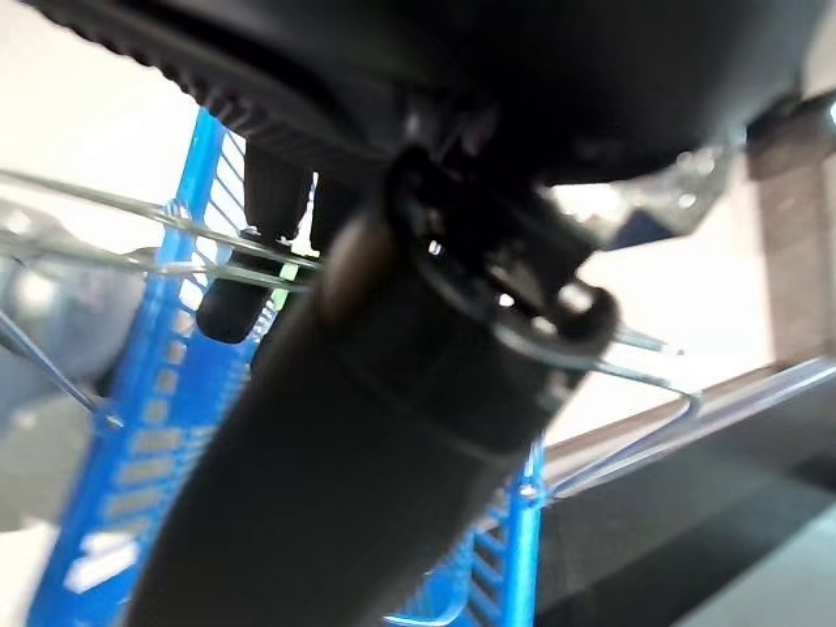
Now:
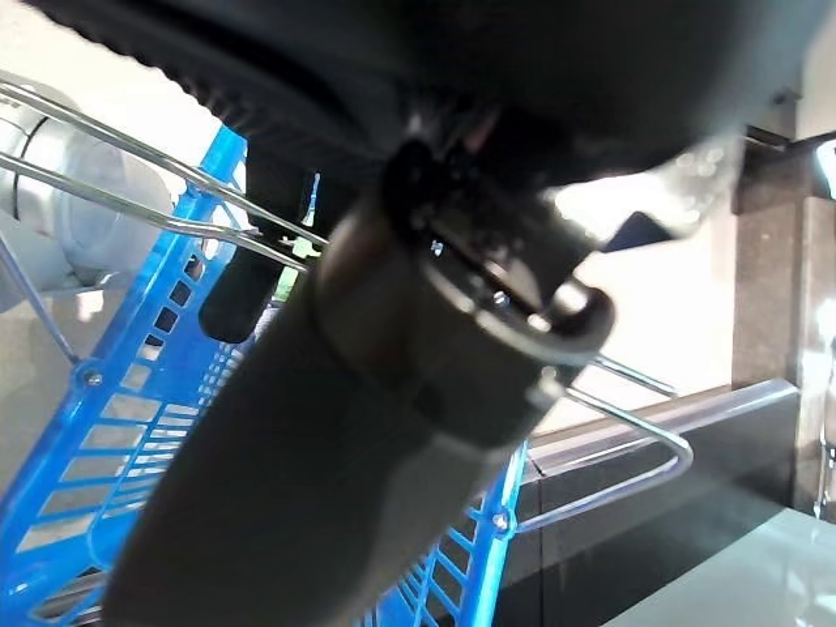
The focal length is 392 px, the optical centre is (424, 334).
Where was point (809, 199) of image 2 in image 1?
[827, 160]
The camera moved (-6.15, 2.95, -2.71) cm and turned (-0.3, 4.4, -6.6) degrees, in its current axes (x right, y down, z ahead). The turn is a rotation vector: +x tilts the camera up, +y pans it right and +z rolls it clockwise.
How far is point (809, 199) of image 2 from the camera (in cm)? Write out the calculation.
In image 1: (827, 160)
Lens distortion: too large to triangulate
Depth by eye ≈ 87.9 cm
